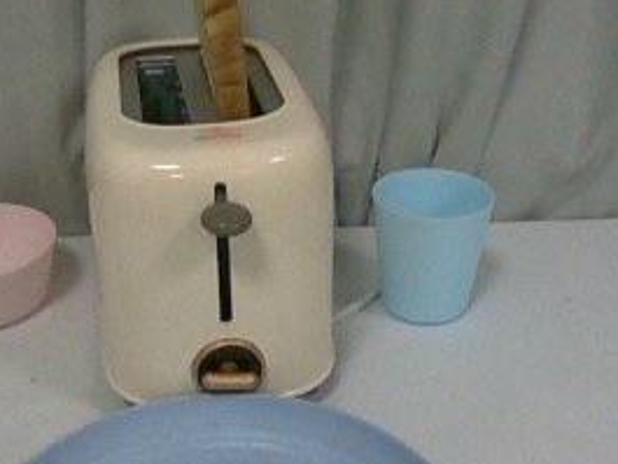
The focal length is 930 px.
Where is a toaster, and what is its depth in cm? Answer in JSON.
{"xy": [213, 215], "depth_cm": 44.0}
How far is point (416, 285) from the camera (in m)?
0.59
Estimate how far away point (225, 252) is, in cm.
46.0
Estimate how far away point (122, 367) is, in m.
0.51
